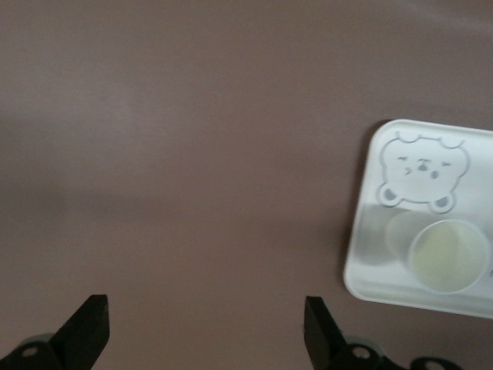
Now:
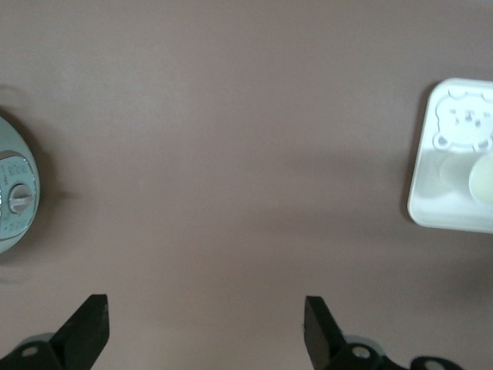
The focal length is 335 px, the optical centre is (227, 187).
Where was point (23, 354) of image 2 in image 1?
on the gripper
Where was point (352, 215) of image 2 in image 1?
[275, 281]
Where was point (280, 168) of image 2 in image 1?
[186, 219]
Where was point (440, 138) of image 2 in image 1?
[387, 191]
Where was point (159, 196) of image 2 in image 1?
[41, 245]
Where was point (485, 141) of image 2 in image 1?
[444, 198]
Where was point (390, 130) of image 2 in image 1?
[323, 178]
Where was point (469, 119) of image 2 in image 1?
[423, 169]
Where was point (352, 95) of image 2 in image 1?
[275, 133]
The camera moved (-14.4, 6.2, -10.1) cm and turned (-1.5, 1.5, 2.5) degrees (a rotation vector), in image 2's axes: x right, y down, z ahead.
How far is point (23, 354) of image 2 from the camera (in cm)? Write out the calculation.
Match in image 1: it moves with the camera, so can't triangulate
Estimated depth ≈ 10.4 cm
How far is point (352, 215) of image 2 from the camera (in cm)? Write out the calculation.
Match in image 1: (275, 281)
Lens distortion: small
Without the rotation = (275, 281) rotated by (1.5, -1.5, -2.5) degrees = (270, 269)
Shift in x = 270 - 352 = -82 px
Pixels from centre = 270 - 227 = 43 px
Depth = (focal length × move right - pixels from centre × move ahead) / shift = (335 × (-14.4) - 43 × (-10.1)) / (-82) = (-4824 - (-434.3)) / (-82) = -4389.7 / (-82) = 53.5 cm
